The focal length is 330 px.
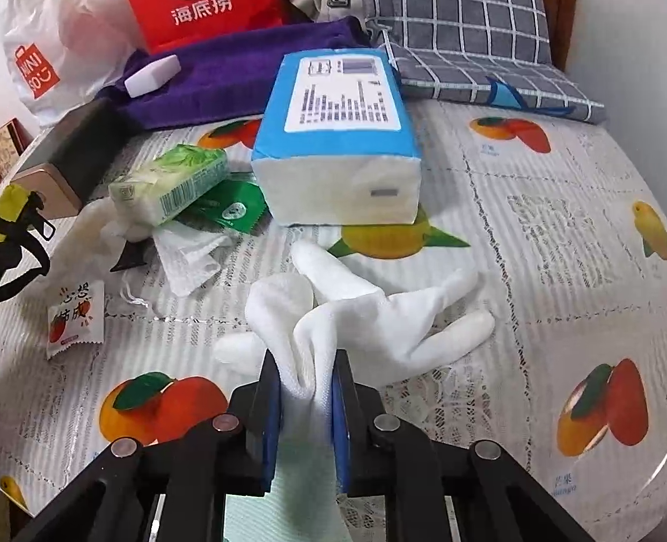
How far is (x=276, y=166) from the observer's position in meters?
0.163

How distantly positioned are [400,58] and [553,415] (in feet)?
1.066

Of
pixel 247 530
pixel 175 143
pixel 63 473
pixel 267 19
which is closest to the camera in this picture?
pixel 247 530

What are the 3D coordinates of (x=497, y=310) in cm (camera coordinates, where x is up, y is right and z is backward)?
(-2.1, 8.9, -16.3)

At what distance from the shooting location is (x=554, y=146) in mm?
243

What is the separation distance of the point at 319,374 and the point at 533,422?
113 mm

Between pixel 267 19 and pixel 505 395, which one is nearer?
pixel 505 395

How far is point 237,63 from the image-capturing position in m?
0.374

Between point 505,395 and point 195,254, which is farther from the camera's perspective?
point 195,254

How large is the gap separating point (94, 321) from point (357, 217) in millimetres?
183

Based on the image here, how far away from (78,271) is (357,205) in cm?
21.3

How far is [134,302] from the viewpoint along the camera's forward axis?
0.593 ft

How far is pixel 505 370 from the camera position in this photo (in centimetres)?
14.4

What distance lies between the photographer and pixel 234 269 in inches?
7.43

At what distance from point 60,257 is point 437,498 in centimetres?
30.1

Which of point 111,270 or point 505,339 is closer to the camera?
point 505,339

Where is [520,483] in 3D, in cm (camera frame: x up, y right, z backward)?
(-4.5, 4.2, -5.2)

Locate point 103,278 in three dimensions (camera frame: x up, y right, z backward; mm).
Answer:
(-5, -161, -193)

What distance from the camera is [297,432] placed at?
10.2cm

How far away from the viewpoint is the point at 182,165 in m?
0.200

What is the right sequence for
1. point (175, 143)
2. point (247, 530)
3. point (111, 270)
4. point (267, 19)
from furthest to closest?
point (267, 19) > point (175, 143) > point (111, 270) > point (247, 530)

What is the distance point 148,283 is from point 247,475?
0.166 meters

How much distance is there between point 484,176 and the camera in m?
0.220
